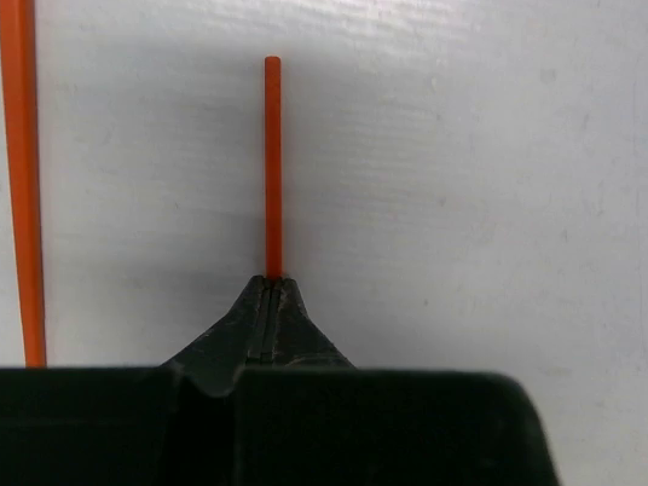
> Estimate the camera's range to the surface at [0, 386].
32mm
> Report the depth value at the surface at [554, 295].
159mm
> What depth does the camera see the surface at [273, 358] at?
84mm
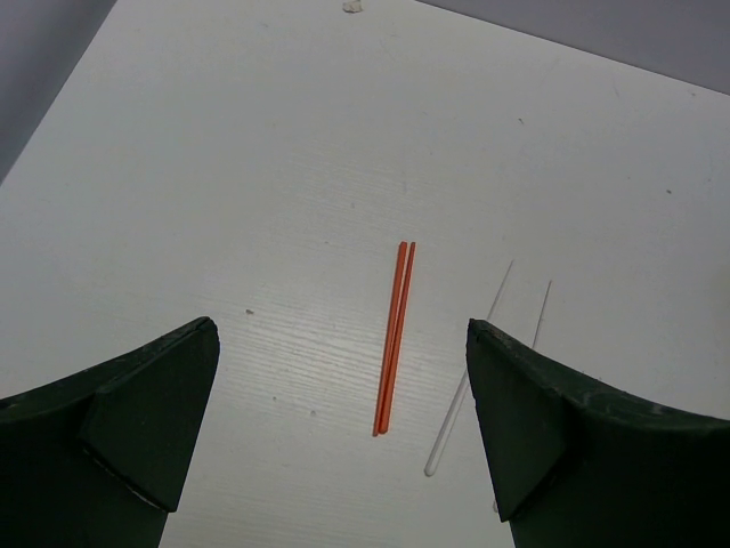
> Estimate the camera's range to the surface at [581, 467].
74mm
> Report the depth value at the surface at [553, 40].
621mm
> What depth does the camera see the surface at [24, 45] at?
452mm
